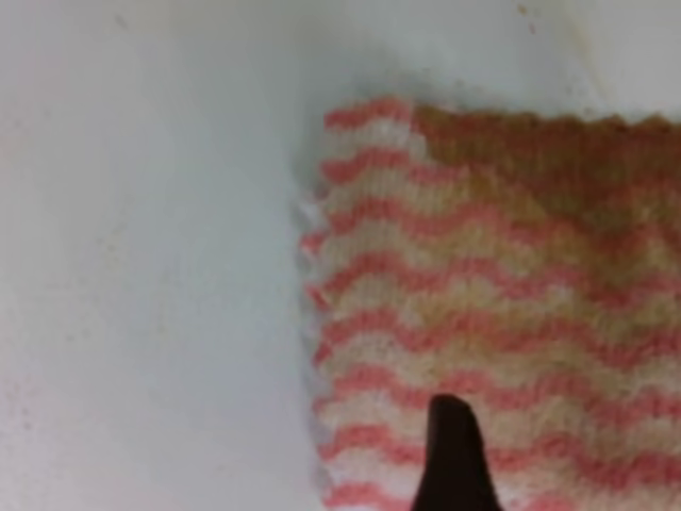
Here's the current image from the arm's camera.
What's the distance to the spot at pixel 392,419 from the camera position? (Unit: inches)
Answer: approx. 6.1in
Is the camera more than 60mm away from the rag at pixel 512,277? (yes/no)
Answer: yes
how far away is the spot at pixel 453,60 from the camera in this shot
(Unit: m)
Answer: approx. 0.159m
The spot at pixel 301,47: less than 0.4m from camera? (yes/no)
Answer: yes
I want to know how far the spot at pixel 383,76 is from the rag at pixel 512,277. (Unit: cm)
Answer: approx. 5.8cm
